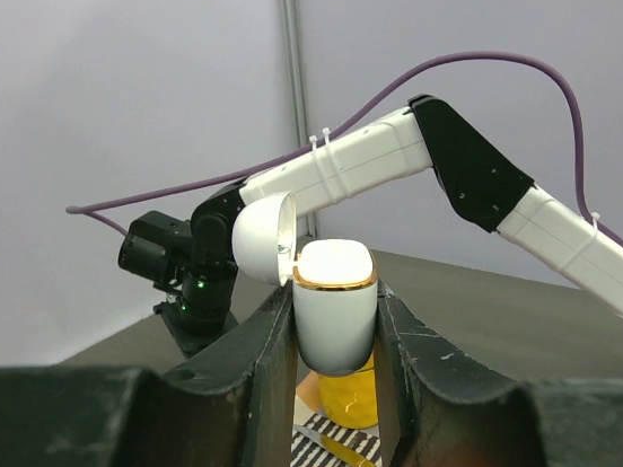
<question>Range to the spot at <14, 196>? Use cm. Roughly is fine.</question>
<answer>About 64 centimetres</answer>
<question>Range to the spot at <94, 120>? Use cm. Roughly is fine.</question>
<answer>About 71 centimetres</answer>
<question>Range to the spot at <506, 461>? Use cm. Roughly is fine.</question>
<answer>About 4 centimetres</answer>
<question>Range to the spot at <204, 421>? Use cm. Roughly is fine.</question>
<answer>About 5 centimetres</answer>
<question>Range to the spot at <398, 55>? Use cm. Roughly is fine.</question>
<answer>About 86 centimetres</answer>
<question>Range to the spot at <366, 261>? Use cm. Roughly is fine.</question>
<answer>About 13 centimetres</answer>
